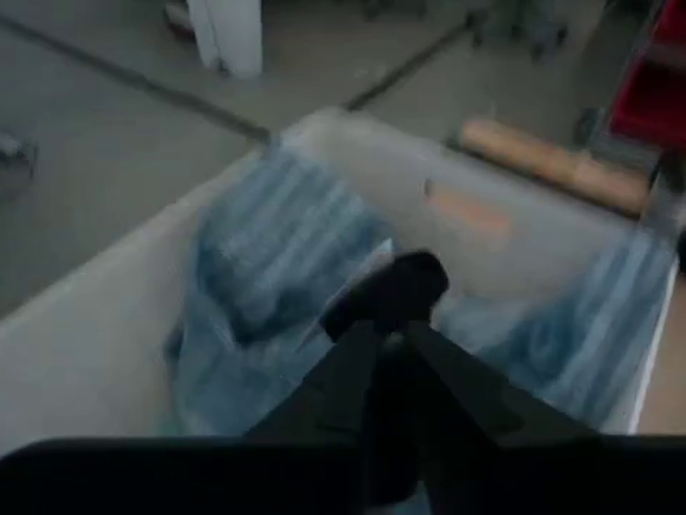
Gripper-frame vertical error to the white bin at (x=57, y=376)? Down by 0.097 metres
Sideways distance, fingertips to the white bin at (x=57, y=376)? Left by 0.181 metres
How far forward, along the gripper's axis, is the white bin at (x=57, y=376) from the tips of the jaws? Around 0.130 metres
